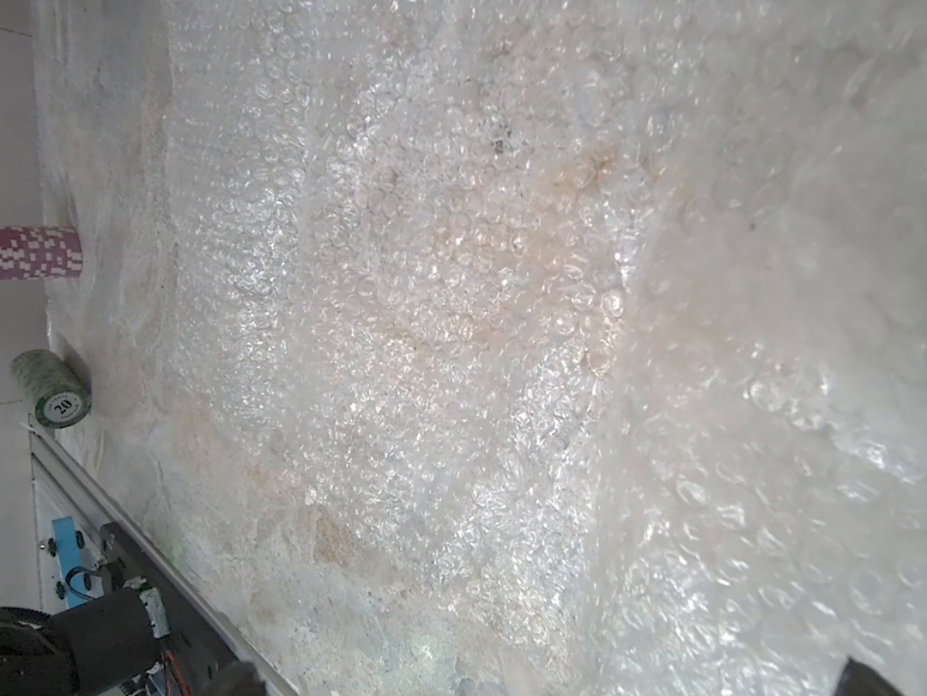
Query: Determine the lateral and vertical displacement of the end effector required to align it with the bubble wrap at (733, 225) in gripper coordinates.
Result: 5.5 cm to the right; 4.0 cm up.
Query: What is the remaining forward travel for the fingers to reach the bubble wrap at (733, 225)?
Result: 10.9 cm.
